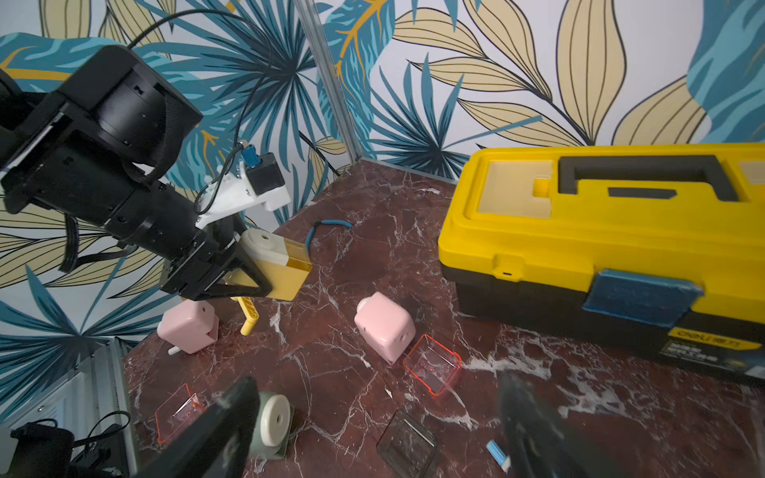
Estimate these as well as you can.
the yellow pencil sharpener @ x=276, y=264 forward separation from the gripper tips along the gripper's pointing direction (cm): 20
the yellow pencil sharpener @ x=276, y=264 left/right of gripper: left
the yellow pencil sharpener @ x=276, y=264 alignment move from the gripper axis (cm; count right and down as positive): -12, 8
